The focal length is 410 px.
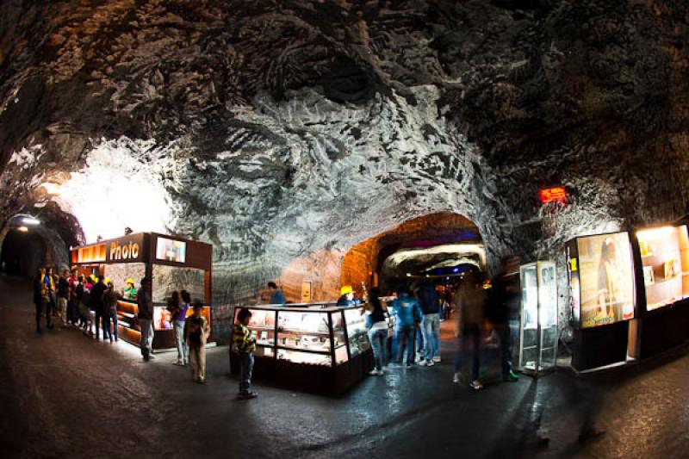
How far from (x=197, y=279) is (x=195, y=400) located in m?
8.14

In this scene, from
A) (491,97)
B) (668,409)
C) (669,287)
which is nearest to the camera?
(668,409)

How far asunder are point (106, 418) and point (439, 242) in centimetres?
1767

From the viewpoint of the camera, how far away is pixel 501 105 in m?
8.40

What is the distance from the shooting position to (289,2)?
23.8 ft

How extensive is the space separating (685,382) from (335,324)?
4770 millimetres

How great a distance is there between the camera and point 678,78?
644cm

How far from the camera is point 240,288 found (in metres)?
14.4

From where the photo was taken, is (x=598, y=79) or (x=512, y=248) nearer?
(x=598, y=79)

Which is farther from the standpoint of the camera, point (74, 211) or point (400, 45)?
point (74, 211)

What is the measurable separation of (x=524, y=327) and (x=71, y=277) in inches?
561

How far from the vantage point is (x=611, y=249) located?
6477mm

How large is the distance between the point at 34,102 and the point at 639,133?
34.6 feet

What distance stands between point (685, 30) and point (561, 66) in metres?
1.90

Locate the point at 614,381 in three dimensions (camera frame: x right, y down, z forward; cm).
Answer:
(383, 215, 583)

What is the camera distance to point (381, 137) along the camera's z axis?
10844 millimetres

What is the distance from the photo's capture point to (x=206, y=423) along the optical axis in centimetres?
508

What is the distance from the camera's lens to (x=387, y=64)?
8250 millimetres

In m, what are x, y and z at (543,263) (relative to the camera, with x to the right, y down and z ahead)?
(3.38, 0.58, 6.97)

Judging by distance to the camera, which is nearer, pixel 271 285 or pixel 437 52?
pixel 437 52

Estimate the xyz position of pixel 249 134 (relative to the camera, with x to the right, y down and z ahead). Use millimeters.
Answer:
(-2600, -2588, 11242)

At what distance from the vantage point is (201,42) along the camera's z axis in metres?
7.93

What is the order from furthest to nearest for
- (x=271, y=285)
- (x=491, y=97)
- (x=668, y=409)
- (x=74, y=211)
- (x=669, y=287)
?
(x=74, y=211) > (x=271, y=285) > (x=491, y=97) > (x=669, y=287) > (x=668, y=409)
